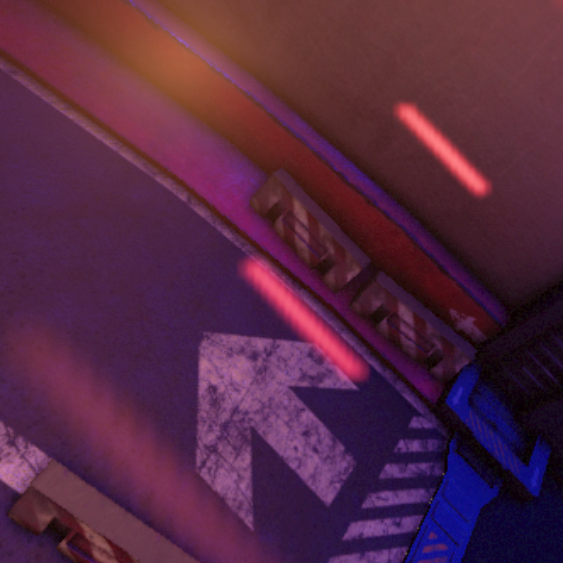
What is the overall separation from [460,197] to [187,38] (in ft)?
20.0

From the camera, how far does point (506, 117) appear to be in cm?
871

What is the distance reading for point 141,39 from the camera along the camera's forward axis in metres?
10.7

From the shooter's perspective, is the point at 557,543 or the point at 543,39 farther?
the point at 557,543

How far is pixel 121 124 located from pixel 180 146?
108cm

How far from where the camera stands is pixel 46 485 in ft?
21.8

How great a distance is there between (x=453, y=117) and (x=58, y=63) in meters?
7.28

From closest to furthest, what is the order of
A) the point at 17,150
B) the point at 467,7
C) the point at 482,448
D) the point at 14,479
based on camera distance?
the point at 14,479 → the point at 467,7 → the point at 17,150 → the point at 482,448

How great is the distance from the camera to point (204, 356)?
9043 mm

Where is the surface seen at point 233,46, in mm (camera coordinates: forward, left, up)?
(10551, 894, 4628)

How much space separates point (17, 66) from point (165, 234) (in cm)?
397

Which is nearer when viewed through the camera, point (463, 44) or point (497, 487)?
point (463, 44)

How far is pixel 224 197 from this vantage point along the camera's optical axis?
419 inches

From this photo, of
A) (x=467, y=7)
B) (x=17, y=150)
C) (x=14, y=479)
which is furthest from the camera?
(x=17, y=150)

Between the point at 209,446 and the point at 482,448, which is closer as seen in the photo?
the point at 209,446

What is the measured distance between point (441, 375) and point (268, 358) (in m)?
3.58

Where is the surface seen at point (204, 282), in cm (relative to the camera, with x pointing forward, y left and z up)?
(970, 121, 4)

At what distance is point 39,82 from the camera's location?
10.2 m

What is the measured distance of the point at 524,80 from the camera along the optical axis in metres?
8.17

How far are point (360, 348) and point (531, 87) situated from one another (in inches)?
223

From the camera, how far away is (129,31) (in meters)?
10.7

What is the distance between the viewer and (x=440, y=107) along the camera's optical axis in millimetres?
9218

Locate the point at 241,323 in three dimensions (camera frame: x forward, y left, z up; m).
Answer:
(9.62, 0.58, -0.65)
